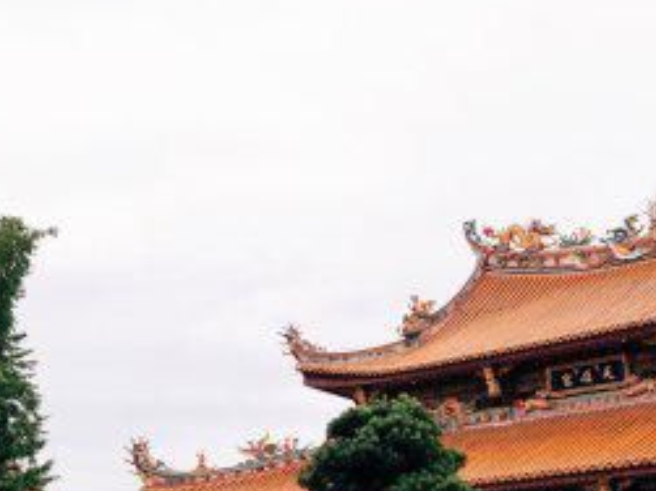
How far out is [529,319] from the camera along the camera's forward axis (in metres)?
28.7

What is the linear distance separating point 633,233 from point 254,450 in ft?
37.1

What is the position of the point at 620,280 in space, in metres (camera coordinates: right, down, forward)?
(7.35, 0.91, 28.45)

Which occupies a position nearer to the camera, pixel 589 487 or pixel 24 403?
pixel 589 487

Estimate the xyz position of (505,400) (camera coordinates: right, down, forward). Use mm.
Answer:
(4332, 3797, 27373)

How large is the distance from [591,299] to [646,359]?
3.14 meters

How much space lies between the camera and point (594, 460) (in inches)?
869

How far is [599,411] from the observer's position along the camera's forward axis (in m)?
25.0

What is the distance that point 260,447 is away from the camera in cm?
2912

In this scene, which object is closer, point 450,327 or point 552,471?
point 552,471

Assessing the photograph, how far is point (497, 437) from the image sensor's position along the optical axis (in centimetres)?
2596

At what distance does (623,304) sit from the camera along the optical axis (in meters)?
26.6

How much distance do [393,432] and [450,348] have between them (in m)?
17.2

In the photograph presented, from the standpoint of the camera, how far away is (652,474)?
69.8 feet

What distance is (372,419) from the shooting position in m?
12.0

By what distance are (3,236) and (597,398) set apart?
584 inches

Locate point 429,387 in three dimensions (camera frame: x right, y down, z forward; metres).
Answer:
(2.62, 3.67, 28.89)

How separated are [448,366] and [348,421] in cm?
1556

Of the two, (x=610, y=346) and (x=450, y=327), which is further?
(x=450, y=327)

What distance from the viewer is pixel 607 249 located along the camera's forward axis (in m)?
30.0

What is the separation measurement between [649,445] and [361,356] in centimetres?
998
